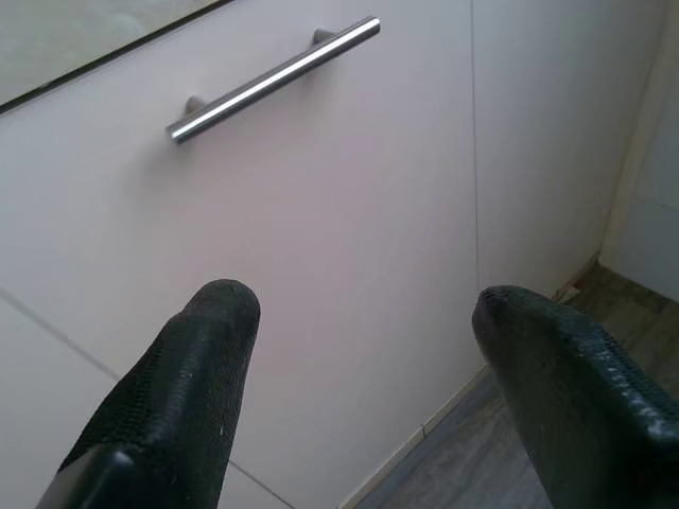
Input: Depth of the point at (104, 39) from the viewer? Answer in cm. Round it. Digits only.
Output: 22
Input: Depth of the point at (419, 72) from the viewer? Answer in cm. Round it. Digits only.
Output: 36
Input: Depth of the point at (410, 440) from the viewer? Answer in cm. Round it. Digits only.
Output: 77
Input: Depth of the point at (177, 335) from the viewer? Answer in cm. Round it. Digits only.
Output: 7
